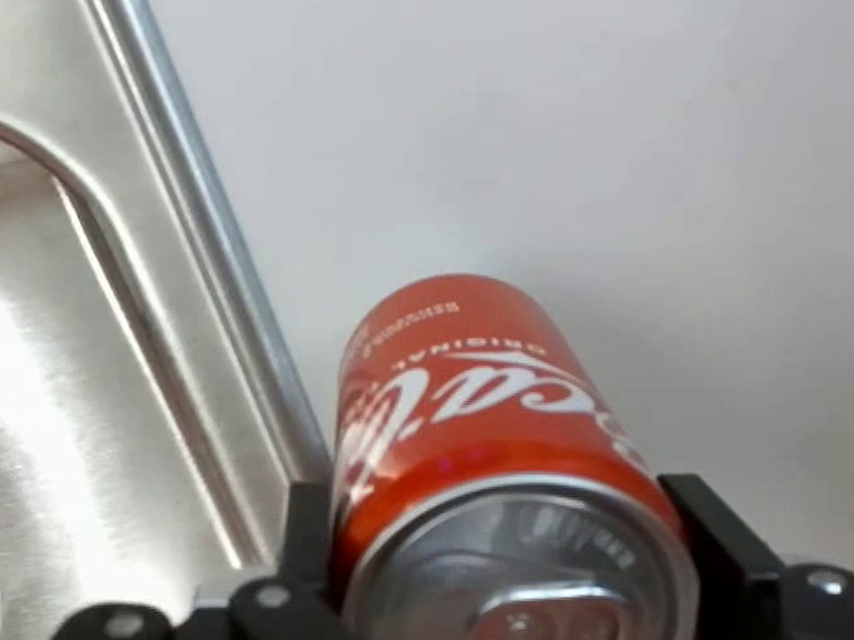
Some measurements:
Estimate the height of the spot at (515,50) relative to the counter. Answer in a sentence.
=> Its height is 0.0 cm.
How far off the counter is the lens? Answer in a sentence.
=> The camera is at 24.9 cm.
